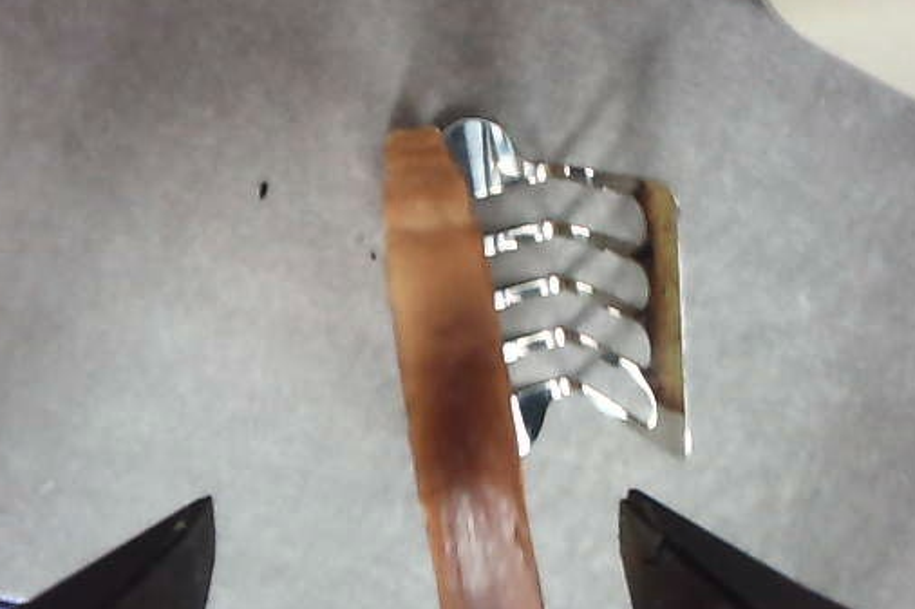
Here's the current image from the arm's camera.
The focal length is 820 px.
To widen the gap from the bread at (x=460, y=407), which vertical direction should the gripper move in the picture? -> down
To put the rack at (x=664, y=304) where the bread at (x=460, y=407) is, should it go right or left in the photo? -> left
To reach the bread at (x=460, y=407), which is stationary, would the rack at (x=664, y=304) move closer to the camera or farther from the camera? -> closer
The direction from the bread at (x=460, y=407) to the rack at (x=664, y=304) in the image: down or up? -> up
